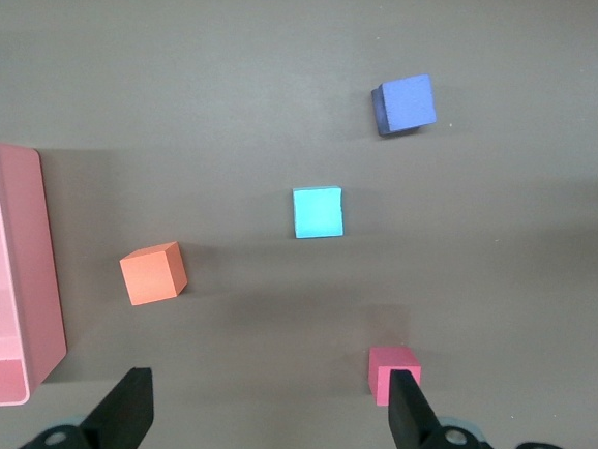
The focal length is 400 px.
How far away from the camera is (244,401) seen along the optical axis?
60.5cm

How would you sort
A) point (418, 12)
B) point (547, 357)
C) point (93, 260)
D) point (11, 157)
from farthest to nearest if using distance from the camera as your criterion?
point (547, 357) → point (93, 260) → point (418, 12) → point (11, 157)

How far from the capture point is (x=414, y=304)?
58.7 centimetres

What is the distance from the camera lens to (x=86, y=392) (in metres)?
0.594

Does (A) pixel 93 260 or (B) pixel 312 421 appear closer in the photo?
(A) pixel 93 260

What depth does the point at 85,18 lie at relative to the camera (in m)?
0.509

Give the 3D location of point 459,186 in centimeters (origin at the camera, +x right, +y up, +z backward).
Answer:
(22.5, 5.3, -56.0)

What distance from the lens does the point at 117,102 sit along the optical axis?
527mm

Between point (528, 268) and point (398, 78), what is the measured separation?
333 mm

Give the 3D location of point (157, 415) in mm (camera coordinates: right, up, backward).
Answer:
(-215, -291, -604)

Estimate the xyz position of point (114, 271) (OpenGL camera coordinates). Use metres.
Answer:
(-0.262, -0.067, -0.565)

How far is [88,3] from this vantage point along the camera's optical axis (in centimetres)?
50.6

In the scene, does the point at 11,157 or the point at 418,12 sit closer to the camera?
the point at 11,157

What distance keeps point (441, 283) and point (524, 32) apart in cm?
35.7

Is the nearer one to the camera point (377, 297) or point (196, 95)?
point (196, 95)

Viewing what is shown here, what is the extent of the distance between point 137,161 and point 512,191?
20.57 inches

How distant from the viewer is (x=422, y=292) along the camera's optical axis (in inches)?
22.99

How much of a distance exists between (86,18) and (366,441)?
72.1 centimetres

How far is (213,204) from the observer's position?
55.3 cm

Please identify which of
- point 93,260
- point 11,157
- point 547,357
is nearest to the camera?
point 11,157

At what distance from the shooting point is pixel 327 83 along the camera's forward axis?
1.743 feet

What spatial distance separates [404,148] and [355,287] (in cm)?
20.6

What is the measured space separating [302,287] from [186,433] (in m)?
0.295
